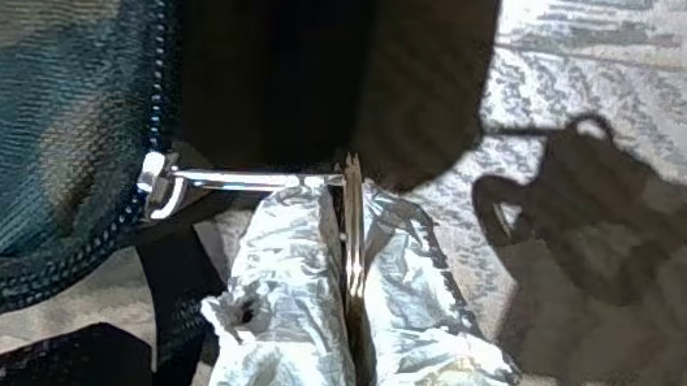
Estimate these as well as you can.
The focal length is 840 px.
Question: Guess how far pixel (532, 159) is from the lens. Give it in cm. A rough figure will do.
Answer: Roughly 26 cm.

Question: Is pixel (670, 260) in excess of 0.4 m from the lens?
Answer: No.

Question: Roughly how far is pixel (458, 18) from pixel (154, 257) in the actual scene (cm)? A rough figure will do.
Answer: Roughly 13 cm.

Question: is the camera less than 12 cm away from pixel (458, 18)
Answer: No.

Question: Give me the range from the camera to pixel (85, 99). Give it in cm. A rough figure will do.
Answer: Roughly 14 cm.

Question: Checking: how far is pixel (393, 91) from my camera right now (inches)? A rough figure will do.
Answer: Roughly 11 in.

